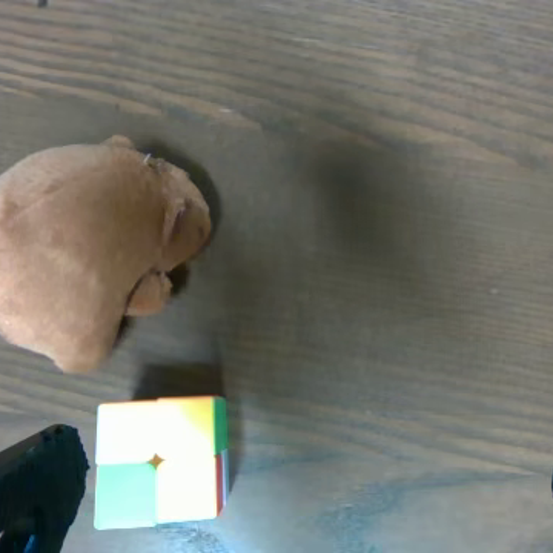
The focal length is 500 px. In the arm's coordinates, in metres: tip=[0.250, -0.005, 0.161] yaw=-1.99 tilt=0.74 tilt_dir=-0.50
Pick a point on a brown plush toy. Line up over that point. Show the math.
Brown plush toy: at (65, 243)
Going straight down, the gripper lands at: (284, 432)
Error right in the picture: about -0.090 m
Error up in the picture: about 0.072 m
Picture right, in the arm's axes = (cos(yaw), sin(yaw)) = (cos(-1.99), sin(-1.99)) = (-0.407, -0.913)
Picture up, in the arm's axes = (-sin(yaw), cos(yaw)) = (0.913, -0.407)
Move = error right * picture right + error up * picture up = -0.090 * (-0.407, -0.913) + 0.072 * (0.913, -0.407) = (0.102, 0.053) m
Goal = tip + move = (0.250, -0.005) + (0.102, 0.053) = (0.352, 0.048) m
Length of the move = sqrt(0.102^2 + 0.053^2) = 0.115 m
Lined up before moving (within 0.02 m)? 0.115 >= 0.02, so no
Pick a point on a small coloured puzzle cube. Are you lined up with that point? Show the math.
Small coloured puzzle cube: at (160, 435)
Going straight down, the gripper lands at: (284, 432)
Error right in the picture: about -0.053 m
Error up in the picture: about -0.001 m
Picture right, in the arm's axes = (cos(yaw), sin(yaw)) = (cos(-1.99), sin(-1.99)) = (-0.407, -0.913)
Picture up, in the arm's axes = (-sin(yaw), cos(yaw)) = (0.913, -0.407)
Move = error right * picture right + error up * picture up = -0.053 * (-0.407, -0.913) + (-0.001) * (0.913, -0.407) = (0.021, 0.049) m
Goal = tip + move = (0.250, -0.005) + (0.021, 0.049) = (0.271, 0.044) m
Length of the move = sqrt(0.021^2 + 0.049^2) = 0.053 m
Lined up (within 0.02 m)? 0.053 >= 0.02, so no
